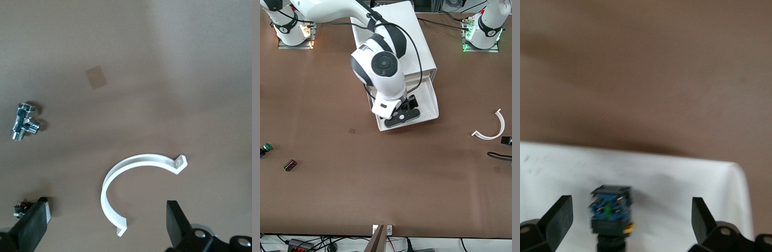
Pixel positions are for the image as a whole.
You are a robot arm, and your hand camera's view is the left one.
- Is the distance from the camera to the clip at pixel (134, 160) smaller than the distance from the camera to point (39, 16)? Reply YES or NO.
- NO
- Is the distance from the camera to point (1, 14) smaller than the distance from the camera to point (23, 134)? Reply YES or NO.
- YES
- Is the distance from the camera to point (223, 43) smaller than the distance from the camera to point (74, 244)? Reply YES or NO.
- YES
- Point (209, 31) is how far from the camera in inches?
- 11.0 in
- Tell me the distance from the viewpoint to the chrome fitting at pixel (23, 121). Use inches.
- 12.0 in
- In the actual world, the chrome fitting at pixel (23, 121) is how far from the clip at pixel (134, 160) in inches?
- 7.3 in
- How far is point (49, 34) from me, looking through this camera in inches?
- 10.8 in
